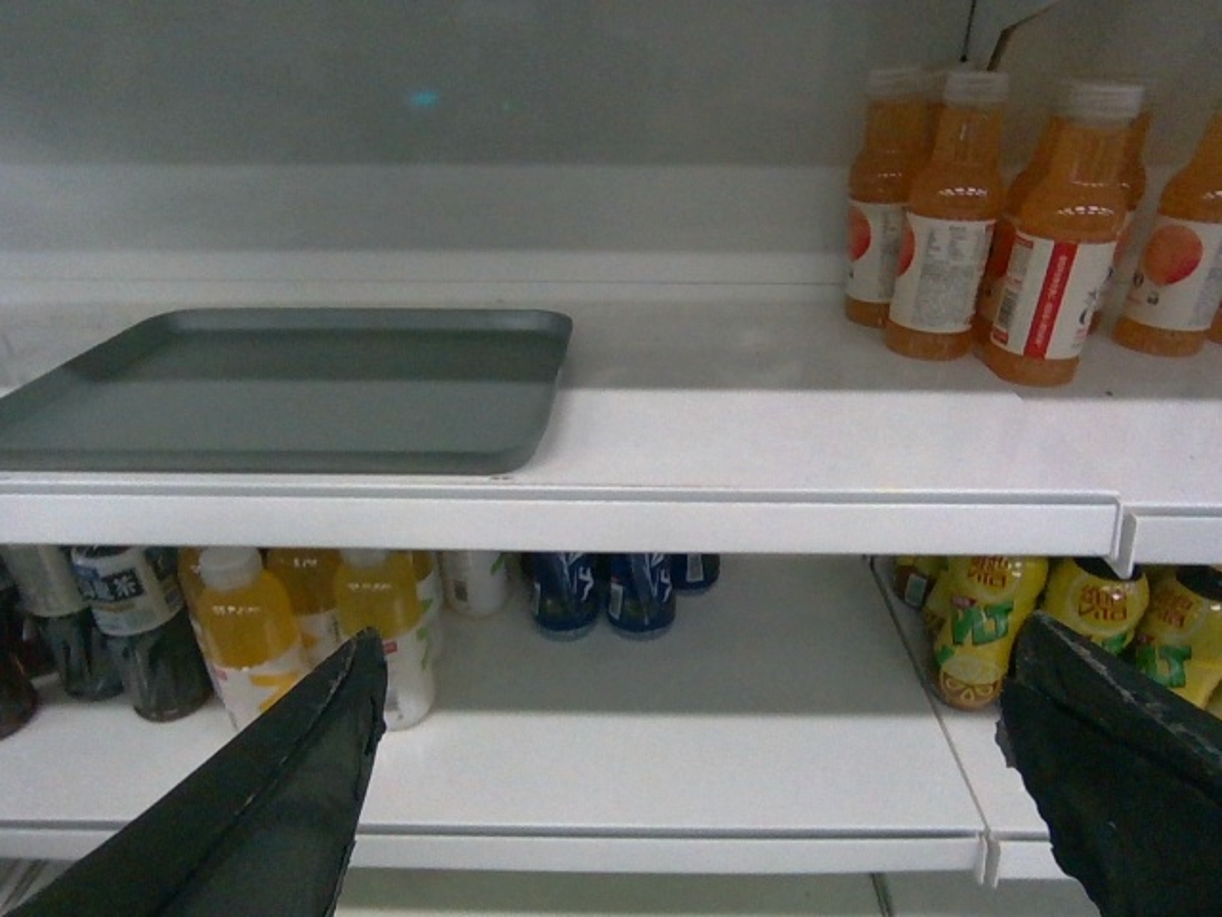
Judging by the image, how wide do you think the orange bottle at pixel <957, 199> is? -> 5.9cm.
